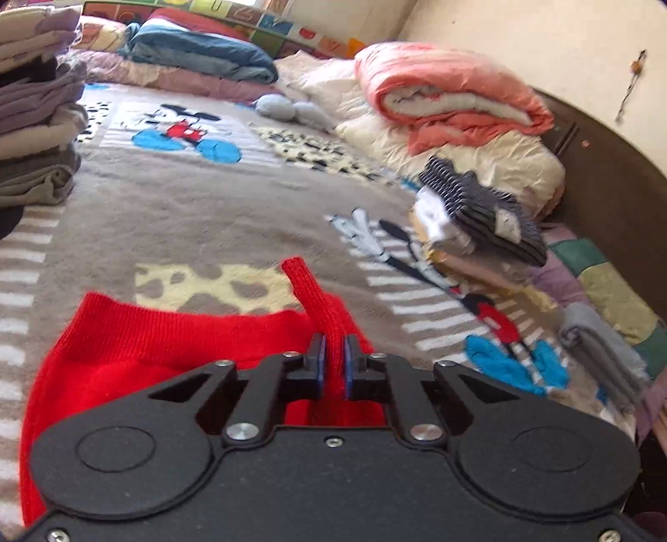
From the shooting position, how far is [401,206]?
1.879 ft

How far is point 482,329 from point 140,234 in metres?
0.372

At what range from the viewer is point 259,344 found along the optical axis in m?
0.191

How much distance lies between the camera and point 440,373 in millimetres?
87

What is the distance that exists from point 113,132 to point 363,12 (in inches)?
63.24

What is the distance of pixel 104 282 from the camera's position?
17.3 centimetres

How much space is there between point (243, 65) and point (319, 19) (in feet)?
2.374

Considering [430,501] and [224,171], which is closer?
[430,501]

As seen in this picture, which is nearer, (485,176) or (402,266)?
(402,266)

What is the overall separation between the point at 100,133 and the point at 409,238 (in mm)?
514

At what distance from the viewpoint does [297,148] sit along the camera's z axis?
0.629 meters

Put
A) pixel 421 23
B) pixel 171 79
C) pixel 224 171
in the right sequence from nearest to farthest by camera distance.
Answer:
pixel 224 171 → pixel 171 79 → pixel 421 23

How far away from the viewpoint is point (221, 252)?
0.845ft

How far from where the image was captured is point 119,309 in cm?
15.8

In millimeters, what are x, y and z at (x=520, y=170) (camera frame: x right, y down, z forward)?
(490, -258, 687)

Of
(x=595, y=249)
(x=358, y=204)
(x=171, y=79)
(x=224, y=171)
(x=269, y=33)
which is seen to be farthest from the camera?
(x=269, y=33)

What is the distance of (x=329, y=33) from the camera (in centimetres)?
131.1

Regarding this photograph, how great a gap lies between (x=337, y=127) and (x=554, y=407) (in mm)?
984

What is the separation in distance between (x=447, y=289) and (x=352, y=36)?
164.6 cm

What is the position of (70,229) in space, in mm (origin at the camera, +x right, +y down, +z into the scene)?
(-221, -33, 188)

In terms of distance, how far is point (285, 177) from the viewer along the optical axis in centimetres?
45.4

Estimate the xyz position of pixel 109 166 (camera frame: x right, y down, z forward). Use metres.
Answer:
(-0.269, -0.121, 0.283)

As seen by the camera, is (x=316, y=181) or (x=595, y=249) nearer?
(x=316, y=181)
